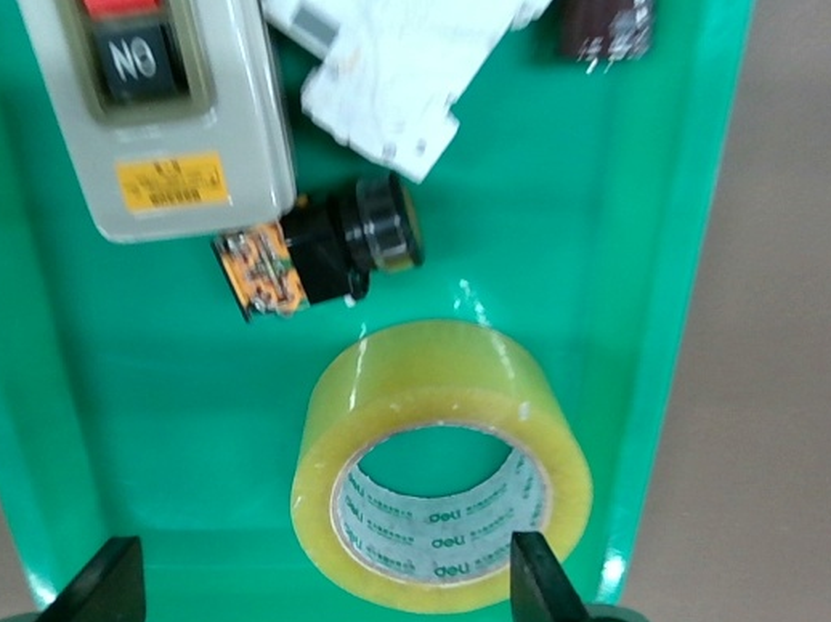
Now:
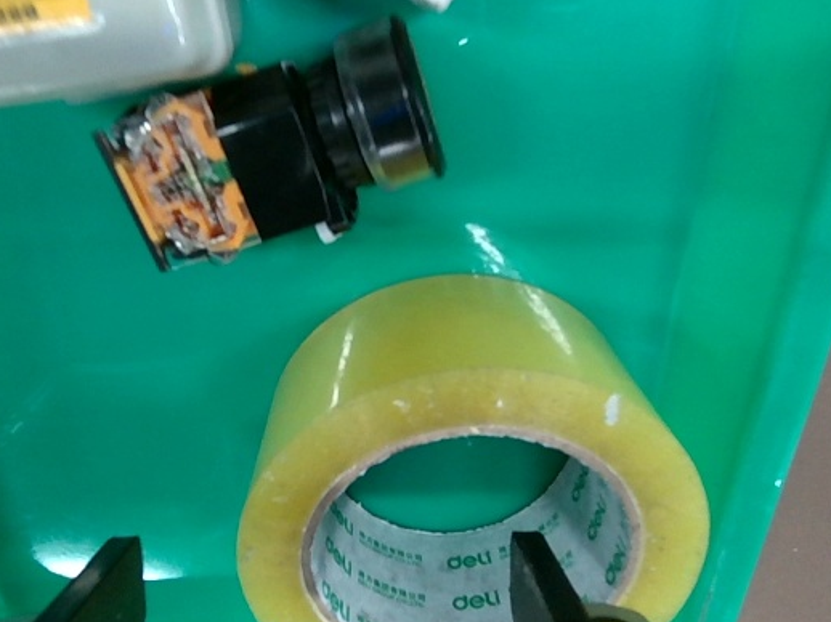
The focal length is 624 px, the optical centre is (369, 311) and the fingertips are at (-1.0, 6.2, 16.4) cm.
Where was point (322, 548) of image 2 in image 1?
[343, 502]
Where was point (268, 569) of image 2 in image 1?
[310, 511]
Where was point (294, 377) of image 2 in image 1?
[325, 387]
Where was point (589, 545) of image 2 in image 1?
[523, 502]
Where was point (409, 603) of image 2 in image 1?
[402, 542]
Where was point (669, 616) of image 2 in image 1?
[572, 547]
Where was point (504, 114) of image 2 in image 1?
[464, 219]
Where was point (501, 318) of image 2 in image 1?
[460, 351]
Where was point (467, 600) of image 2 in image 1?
[442, 541]
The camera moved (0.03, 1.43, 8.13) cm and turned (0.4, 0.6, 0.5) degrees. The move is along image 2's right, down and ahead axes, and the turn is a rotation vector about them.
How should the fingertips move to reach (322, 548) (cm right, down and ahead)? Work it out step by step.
Same point in image 1: (343, 502)
Lens distortion: small
Corrected for the turn = (343, 502) rotated by (-0.4, -0.6, -0.5) degrees = (338, 507)
Shift in y = 507 − 548 = -41 px
Pixels from centre = 507 − 311 = 196 px
Depth = (focal length × move down − pixels from centre × move ahead) ÷ shift = (624 × 1.43 − 196 × 8.13) ÷ (-41) = (892.32 − 1593.48) ÷ (-41) = -701.16 ÷ (-41) = 17.1 cm
Right of the camera = (x − centre x) × depth ÷ focal length = (322 − 369) × 17.1 ÷ 624 = -1.3 cm
Down from the camera = (y − centre y) × depth ÷ focal length = (548 − 311) × 17.1 ÷ 624 = 6.5 cm
Offset = (right, down, depth) − fingertips = (-1.3, 6.5, 17.1) − (-1.0, 6.2, 16.4) = (-0.3, 0.3, 0.7) cm
Between the fingers? maybe
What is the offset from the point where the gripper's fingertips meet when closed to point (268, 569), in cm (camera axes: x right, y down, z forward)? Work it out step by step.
Same point in image 1: (310, 511)
Lens distortion: small
Corrected for the turn = (310, 511) rotated by (-0.4, -0.6, -0.5) degrees = (305, 517)
Shift in y = 517 − 569 = -52 px
Pixels from centre = 517 − 311 = 206 px
Depth = (focal length × move down − pixels from centre × move ahead) ÷ shift = (624 × 1.43 − 206 × 8.13) ÷ (-52) = (892.32 − 1674.78) ÷ (-52) = -782.46 ÷ (-52) = 15.0 cm
Right of the camera = (x − centre x) × depth ÷ focal length = (268 − 369) × 15.0 ÷ 624 = -2.4 cm
Down from the camera = (y − centre y) × depth ÷ focal length = (569 − 311) × 15.0 ÷ 624 = 6.2 cm
Offset = (right, down, depth) − fingertips = (-2.4, 6.2, 15.0) − (-1.0, 6.2, 16.4) = (-1.4, 0.0, -1.4) cm
Between the fingers? yes
